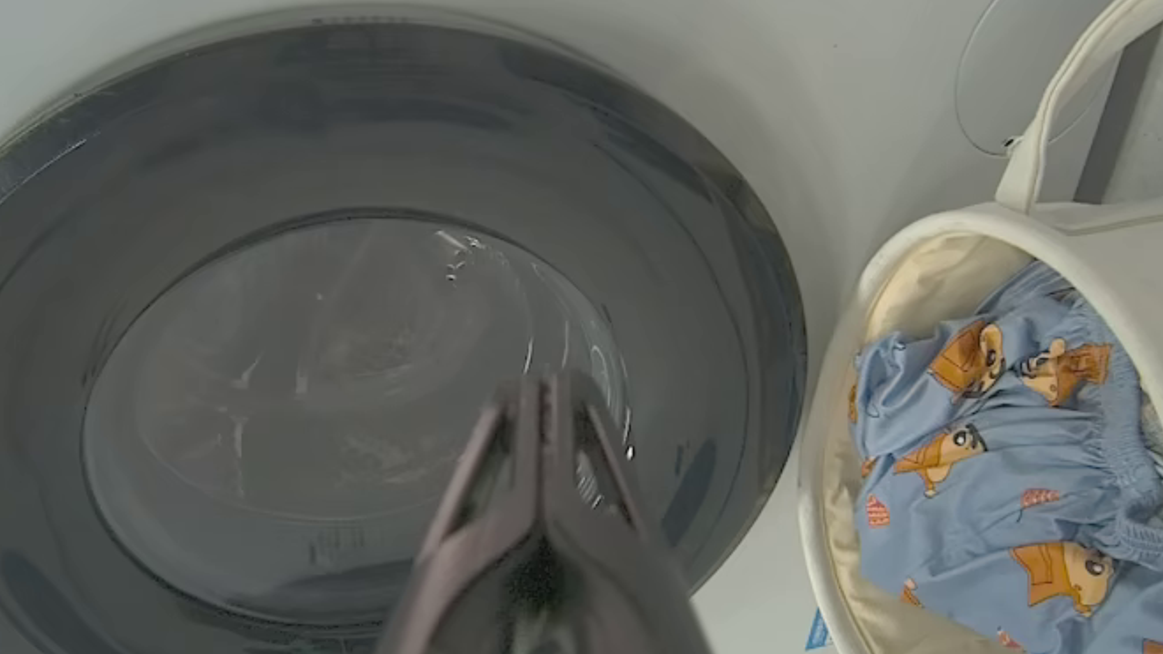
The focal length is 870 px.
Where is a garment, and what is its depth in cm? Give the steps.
Position in the image: (1017, 505)
Edges: (1007, 282), (1026, 652)
Apparent size = √((1026 − 1007)² + (652 − 282)²) = 370 px
Real size ≈ 18.2 cm
Distance from the camera = focal length × real size / apparent size = 870 × 18.2 / 370 = 42.8 cm
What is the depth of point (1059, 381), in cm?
41.7
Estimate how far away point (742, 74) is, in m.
0.437
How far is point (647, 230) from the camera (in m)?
0.428
